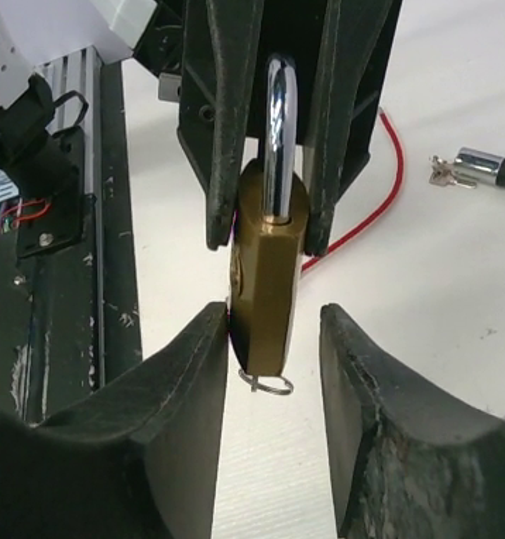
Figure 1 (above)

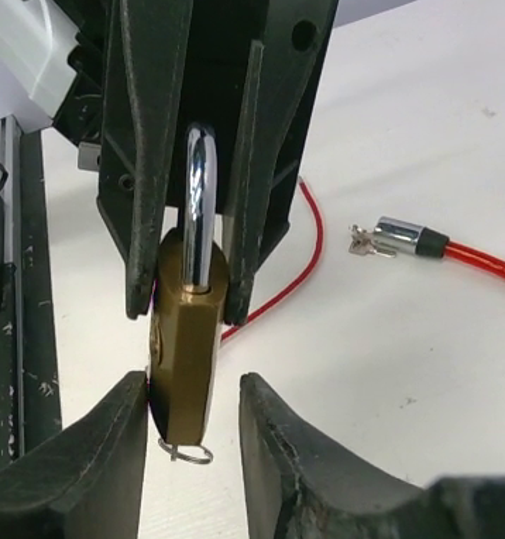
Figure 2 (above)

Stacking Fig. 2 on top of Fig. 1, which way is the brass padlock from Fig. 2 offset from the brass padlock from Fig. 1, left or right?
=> left
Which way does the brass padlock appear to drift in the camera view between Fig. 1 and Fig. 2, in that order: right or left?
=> left
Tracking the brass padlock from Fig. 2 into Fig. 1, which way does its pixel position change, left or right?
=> right
